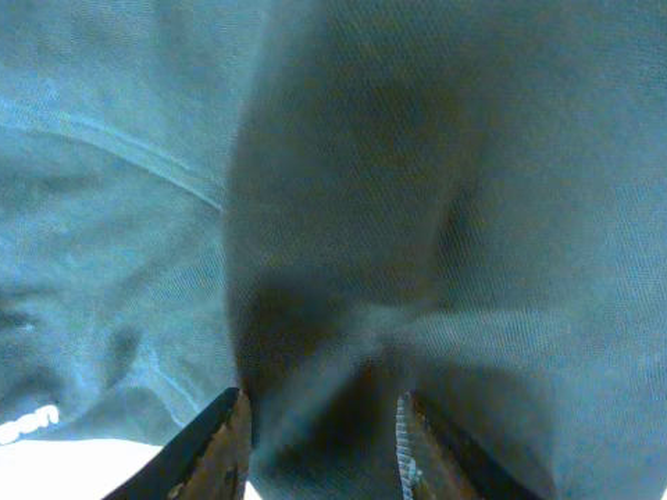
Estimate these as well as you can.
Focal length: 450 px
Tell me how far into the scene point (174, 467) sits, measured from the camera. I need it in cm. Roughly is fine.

Approximately 6 centimeters.

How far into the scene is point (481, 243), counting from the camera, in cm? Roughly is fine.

Approximately 10 centimeters.

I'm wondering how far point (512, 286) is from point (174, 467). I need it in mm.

Approximately 78 millimeters.

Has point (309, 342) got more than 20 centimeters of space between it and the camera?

No.

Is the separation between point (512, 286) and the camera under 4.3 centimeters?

No.

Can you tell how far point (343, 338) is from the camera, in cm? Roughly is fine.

Approximately 11 centimeters.

